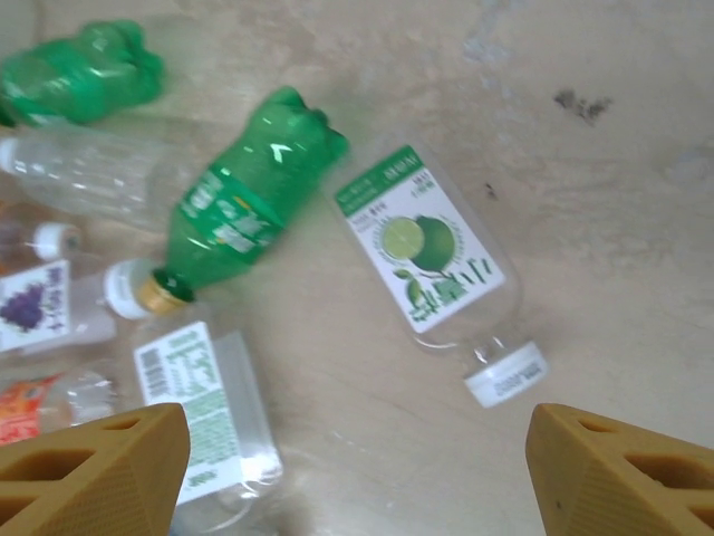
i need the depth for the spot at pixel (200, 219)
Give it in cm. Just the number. 25.2
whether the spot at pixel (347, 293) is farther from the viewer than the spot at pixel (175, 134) no
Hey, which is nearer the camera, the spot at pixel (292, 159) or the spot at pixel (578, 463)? spot at pixel (578, 463)
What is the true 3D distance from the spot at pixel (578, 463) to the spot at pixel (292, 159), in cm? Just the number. 22.1
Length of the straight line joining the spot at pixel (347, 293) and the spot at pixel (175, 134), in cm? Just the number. 19.4
